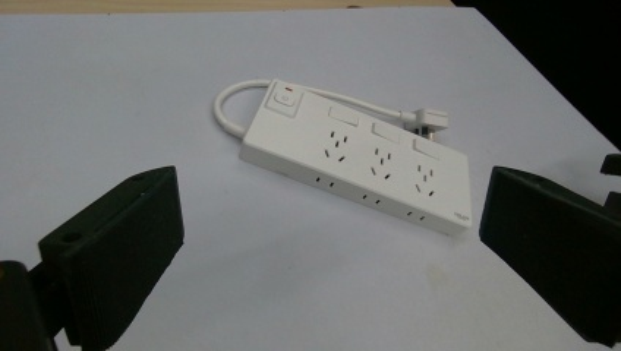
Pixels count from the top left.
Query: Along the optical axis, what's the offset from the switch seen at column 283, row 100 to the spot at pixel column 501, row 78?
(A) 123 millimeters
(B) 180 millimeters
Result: B
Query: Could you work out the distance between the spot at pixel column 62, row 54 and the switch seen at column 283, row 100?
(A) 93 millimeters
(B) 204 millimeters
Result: B
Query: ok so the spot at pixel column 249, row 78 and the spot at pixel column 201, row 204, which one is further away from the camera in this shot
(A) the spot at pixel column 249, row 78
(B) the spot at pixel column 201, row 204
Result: A
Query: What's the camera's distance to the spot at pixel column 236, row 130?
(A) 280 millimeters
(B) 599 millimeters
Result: A
